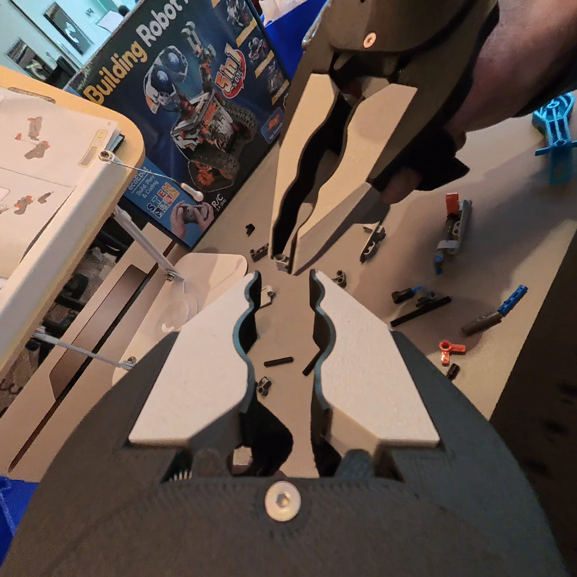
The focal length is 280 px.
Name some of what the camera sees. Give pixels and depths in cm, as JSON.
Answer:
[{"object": "bench", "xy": [533, 243], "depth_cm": 21.0}]

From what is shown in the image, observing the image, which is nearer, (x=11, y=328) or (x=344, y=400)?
(x=344, y=400)

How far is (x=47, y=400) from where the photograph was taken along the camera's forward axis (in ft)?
1.548

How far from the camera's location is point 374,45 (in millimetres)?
135

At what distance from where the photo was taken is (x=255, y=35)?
16.79 inches

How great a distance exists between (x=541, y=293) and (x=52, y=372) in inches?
27.68

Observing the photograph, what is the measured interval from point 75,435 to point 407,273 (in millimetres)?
245

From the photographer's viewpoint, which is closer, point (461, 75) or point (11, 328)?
point (461, 75)

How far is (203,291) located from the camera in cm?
38.6

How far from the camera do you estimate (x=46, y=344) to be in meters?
2.164

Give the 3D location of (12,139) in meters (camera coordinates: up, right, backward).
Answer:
(0.136, -0.254, -0.268)

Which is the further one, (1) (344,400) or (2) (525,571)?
(1) (344,400)

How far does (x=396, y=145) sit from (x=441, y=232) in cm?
15.3

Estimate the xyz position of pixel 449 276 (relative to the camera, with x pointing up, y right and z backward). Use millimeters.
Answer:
(9, 128, -229)

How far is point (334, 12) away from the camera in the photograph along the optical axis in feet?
0.496

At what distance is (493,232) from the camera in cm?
22.9

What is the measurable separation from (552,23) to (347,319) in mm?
170

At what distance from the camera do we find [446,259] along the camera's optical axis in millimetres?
237
